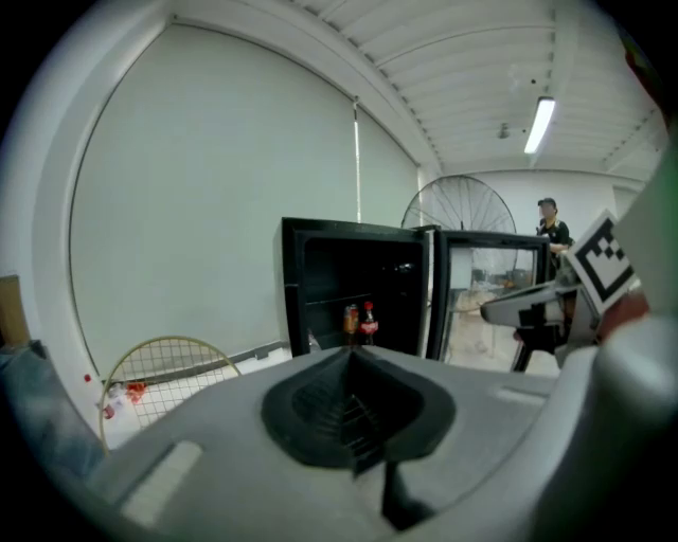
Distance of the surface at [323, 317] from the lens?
61.3 cm.

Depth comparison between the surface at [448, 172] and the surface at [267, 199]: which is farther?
The surface at [448, 172].

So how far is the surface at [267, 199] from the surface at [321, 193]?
38.7 cm.

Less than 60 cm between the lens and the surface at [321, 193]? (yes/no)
No.

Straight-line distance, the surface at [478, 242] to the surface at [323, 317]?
57.9 cm.

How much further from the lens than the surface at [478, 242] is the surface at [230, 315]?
31.6 cm.

